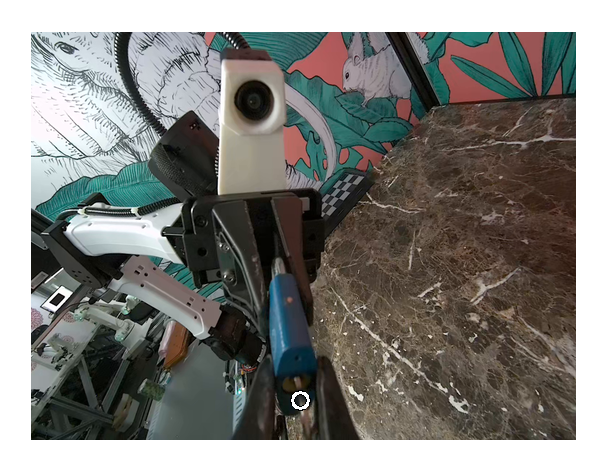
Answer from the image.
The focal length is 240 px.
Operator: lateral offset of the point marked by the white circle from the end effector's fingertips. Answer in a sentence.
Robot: It's 3 mm to the right.
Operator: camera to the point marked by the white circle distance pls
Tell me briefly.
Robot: Estimated at 68 mm.
